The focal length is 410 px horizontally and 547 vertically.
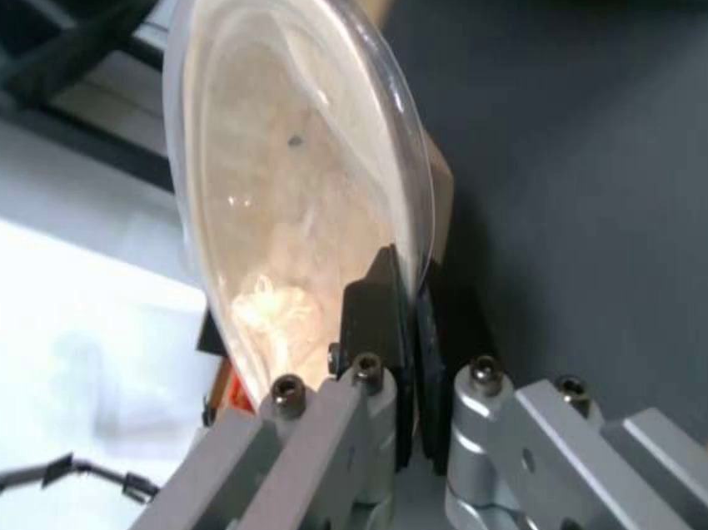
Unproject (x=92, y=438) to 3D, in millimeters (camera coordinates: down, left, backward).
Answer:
(299, 597, -946)

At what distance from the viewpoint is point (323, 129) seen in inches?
6.43

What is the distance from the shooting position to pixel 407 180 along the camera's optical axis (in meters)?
0.121

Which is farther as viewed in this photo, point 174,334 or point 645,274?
point 174,334

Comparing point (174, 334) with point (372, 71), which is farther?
point (174, 334)

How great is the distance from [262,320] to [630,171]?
0.161 metres

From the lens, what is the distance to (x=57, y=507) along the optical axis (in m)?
1.023

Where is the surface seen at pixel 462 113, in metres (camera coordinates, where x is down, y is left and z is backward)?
(-0.079, -0.076, -0.275)

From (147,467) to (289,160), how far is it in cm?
104.1

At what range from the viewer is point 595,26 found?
181 millimetres

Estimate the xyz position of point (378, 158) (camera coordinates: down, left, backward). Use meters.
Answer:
(-0.025, -0.008, -0.126)

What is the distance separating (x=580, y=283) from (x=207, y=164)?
16.2cm

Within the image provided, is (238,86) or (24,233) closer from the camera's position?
(238,86)

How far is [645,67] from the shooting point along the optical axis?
151 mm

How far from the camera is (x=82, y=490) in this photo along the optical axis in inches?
39.78

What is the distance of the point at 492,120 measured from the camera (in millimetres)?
239

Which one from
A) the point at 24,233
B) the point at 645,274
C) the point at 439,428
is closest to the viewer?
the point at 439,428

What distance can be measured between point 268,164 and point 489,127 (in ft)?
0.448

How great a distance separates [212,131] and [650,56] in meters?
0.179

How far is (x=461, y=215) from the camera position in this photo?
0.244 m

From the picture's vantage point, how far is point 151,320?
31.22 inches

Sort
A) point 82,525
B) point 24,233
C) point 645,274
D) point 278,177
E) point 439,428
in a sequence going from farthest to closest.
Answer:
point 82,525
point 24,233
point 278,177
point 645,274
point 439,428

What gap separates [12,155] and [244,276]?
81.0 cm
